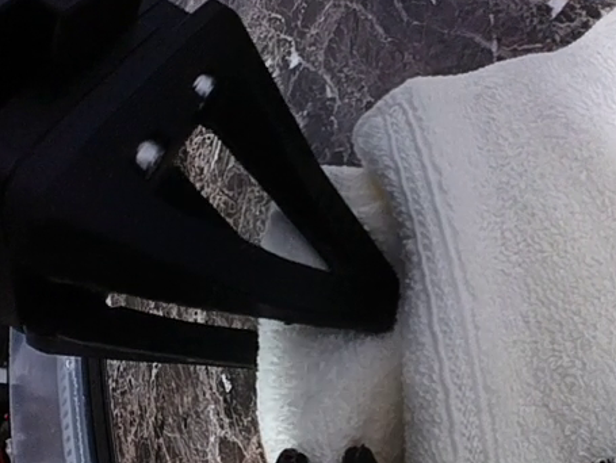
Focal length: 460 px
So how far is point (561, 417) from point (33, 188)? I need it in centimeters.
9.3 centimeters.
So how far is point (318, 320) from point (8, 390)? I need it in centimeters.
77.0 centimeters.
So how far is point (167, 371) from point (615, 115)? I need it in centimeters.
20.7 centimeters.
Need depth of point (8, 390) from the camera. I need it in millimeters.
625 millimeters.
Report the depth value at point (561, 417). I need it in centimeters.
7.1 centimeters.
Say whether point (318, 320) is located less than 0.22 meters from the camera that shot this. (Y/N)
Y.
